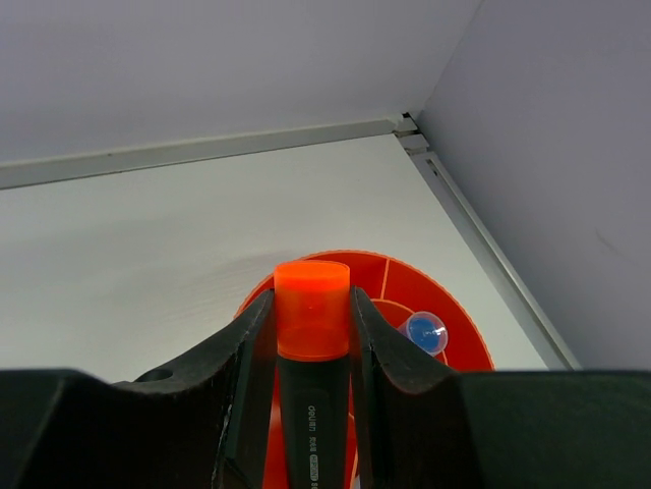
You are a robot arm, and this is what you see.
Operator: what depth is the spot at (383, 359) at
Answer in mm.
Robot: 83 millimeters
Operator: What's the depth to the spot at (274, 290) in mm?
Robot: 147 millimeters
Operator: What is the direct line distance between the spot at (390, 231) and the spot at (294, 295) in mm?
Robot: 256 millimeters
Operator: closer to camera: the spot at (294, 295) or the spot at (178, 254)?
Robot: The spot at (294, 295)
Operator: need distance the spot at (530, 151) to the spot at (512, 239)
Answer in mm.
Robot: 93 millimeters
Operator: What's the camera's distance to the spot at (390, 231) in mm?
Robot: 379 millimeters
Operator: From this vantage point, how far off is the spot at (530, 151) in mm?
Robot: 385 millimeters
